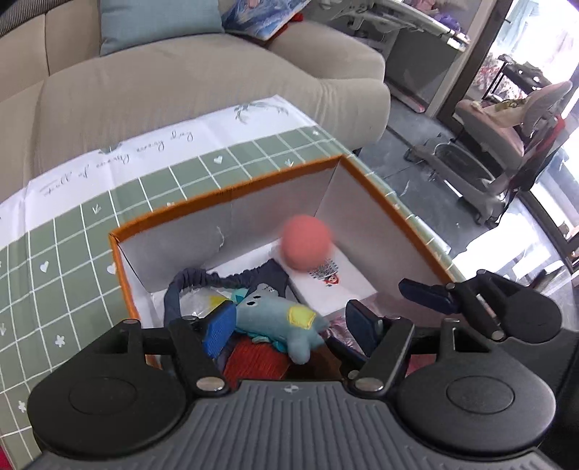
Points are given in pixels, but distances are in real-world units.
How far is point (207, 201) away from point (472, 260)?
112.9 centimetres

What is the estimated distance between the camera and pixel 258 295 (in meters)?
0.219

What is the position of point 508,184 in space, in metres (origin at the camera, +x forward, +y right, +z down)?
(0.965, 1.047, -0.278)

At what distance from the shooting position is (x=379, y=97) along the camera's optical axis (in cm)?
76.5

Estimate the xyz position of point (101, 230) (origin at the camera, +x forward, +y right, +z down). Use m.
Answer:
(0.272, -0.232, -0.015)

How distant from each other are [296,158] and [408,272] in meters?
0.259

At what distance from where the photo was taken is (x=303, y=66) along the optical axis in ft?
2.262

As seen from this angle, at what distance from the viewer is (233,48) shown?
0.644m

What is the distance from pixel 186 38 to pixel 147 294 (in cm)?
84.3

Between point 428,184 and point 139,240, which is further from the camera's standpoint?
point 428,184

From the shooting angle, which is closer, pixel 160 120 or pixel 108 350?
pixel 108 350

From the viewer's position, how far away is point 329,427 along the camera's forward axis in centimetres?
4.6

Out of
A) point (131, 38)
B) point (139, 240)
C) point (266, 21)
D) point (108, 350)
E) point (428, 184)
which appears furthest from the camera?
point (428, 184)

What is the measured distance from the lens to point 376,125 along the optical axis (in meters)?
0.848

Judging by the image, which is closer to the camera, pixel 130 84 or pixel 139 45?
pixel 130 84

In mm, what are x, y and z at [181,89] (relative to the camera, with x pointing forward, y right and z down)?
(466, -229, -319)

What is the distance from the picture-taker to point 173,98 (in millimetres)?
448

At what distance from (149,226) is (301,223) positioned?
5.67 inches

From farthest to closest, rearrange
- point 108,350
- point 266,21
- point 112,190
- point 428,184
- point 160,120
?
point 428,184 → point 266,21 → point 160,120 → point 112,190 → point 108,350

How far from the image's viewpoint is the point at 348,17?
1193mm

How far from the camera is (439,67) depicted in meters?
1.374

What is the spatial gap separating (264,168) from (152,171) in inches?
6.43

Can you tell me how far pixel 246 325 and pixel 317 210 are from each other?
0.545ft
